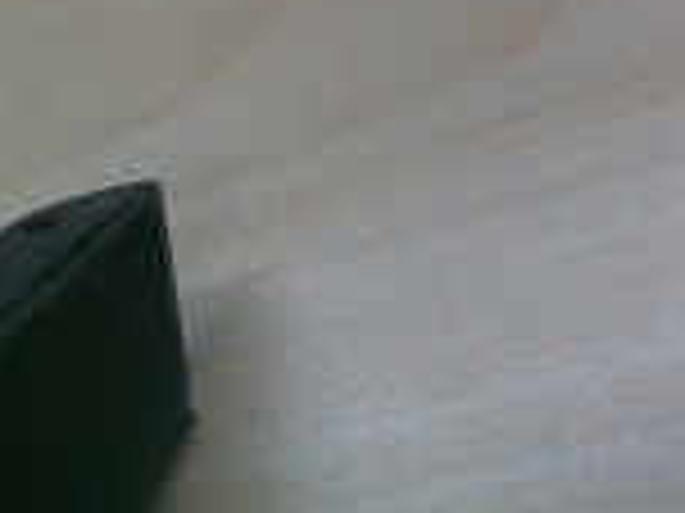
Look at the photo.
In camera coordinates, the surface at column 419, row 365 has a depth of 4 inches.
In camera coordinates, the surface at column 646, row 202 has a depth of 4 inches.
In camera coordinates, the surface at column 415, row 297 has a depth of 4 inches.
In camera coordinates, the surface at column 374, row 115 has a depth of 5 inches.
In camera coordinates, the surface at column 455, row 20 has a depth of 5 inches.
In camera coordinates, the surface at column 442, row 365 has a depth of 4 inches.
